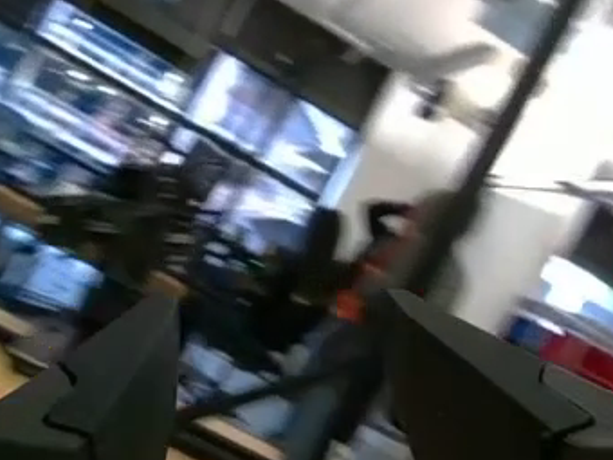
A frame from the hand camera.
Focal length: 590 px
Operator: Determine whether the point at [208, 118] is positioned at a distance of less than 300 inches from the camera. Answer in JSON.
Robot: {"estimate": true}
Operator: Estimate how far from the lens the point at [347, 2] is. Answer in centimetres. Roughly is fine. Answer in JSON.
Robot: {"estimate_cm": 446}
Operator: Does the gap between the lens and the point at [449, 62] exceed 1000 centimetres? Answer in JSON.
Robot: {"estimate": false}
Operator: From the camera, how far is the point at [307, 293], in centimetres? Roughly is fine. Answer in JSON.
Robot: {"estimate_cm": 261}
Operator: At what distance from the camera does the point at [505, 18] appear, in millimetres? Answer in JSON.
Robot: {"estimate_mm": 3477}
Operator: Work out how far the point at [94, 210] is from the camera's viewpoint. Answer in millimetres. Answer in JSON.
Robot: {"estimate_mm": 608}
